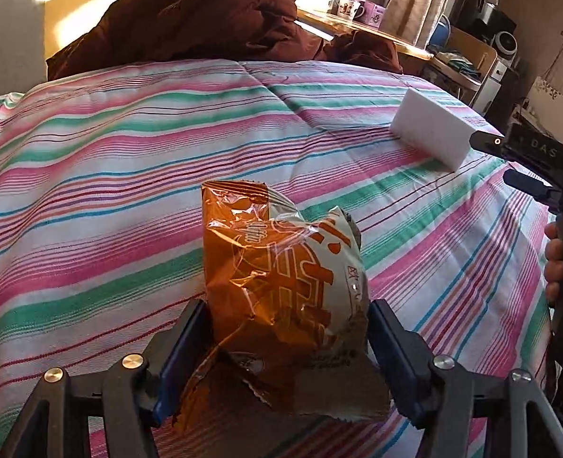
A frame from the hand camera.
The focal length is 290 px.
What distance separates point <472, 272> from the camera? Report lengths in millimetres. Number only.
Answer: 179
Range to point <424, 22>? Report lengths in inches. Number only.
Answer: 45.7
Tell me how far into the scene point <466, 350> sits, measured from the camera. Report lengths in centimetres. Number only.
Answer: 13.2
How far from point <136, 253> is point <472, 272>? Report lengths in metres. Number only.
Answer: 0.219
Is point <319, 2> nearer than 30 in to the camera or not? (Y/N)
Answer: N.
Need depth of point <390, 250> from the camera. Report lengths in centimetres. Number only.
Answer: 17.8
